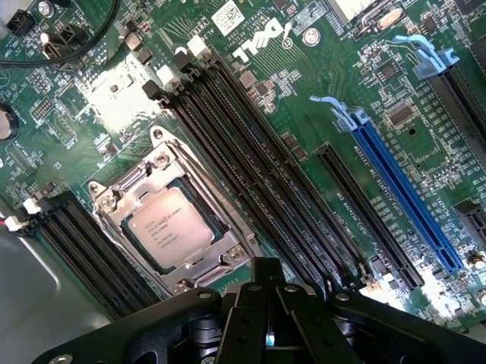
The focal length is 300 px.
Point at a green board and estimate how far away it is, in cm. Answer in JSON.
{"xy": [83, 134], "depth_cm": 17.8}
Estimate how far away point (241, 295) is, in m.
0.10
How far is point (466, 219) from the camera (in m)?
0.14
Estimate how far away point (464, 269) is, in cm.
16.0
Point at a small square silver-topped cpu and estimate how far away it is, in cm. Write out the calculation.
Location: (169, 227)
Endpoints: (151, 202), (189, 256)
Span in pixels = sqrt((189 - 151)^2 + (256 - 202)^2) = 66 px
Physical span ≈ 3.9 cm
Distance from the camera = focal length * physical span / span in pixels = 300 * 3.9 / 66 = 17.7 cm
